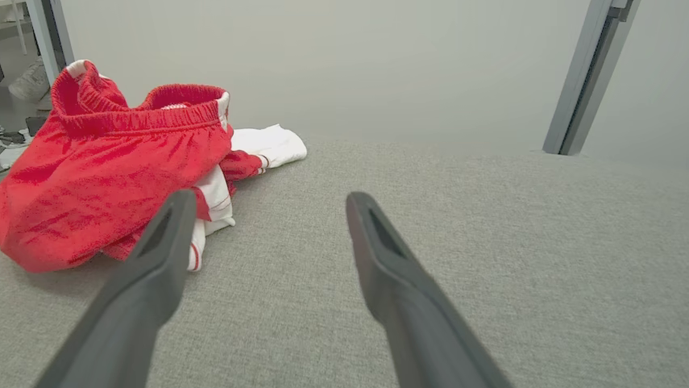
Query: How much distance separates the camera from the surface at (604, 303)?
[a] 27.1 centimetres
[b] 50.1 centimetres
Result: a
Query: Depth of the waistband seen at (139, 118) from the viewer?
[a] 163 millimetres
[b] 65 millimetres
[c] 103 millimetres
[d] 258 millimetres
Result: d
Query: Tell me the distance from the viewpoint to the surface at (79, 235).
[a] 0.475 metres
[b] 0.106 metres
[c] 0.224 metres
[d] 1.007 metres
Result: c
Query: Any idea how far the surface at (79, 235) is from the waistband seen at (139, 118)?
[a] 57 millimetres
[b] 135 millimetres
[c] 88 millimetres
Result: c
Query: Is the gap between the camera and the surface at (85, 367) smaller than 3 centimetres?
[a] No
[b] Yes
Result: a
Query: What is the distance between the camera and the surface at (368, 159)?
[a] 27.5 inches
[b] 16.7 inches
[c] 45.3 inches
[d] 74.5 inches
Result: b
